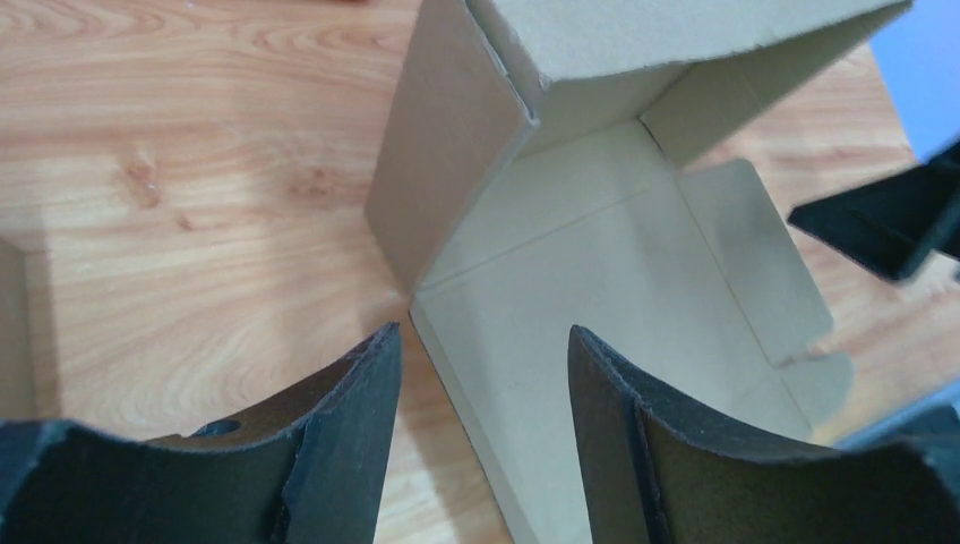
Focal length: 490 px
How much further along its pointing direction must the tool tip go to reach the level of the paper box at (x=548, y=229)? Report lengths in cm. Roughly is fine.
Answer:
17 centimetres ahead.
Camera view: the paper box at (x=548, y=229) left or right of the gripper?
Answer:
Right, no doubt.
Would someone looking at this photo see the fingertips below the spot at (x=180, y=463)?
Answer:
No.
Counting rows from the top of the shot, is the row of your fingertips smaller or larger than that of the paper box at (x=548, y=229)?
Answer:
The row number is larger for the fingertips.
